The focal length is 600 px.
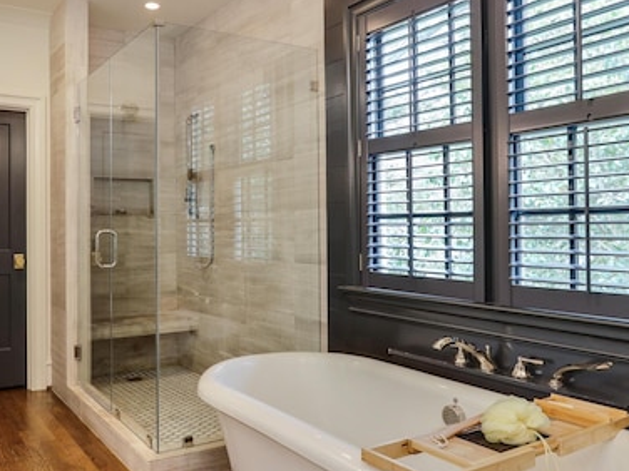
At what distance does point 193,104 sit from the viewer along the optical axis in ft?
11.8

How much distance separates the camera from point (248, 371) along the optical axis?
2675mm

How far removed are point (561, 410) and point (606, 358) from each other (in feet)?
0.93

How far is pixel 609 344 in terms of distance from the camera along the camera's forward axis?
2061mm

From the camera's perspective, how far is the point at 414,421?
2.46 meters

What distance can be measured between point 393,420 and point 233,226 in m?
1.59

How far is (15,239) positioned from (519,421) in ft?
11.9

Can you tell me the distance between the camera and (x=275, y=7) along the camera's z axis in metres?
3.61

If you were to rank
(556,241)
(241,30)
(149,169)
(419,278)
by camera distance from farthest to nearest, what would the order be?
(241,30) → (149,169) → (419,278) → (556,241)

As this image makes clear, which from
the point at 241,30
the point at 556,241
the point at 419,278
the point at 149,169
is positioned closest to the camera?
the point at 556,241

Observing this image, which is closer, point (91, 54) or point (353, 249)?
point (353, 249)

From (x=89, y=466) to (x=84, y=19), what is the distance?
286 centimetres

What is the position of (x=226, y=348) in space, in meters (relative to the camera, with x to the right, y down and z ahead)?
(-0.54, 0.69, 3.61)

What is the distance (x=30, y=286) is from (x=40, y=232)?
0.40m

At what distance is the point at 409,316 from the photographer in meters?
2.76

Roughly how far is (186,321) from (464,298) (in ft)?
5.60

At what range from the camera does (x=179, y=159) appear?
350 centimetres

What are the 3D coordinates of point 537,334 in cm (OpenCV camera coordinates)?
(79, 35, 226)

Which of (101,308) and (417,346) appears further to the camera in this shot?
(101,308)

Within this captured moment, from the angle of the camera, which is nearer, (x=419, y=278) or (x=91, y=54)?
(x=419, y=278)

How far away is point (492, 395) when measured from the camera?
2.25 m

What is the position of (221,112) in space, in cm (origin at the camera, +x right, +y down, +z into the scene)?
(-58, -77, 363)

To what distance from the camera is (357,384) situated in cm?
268
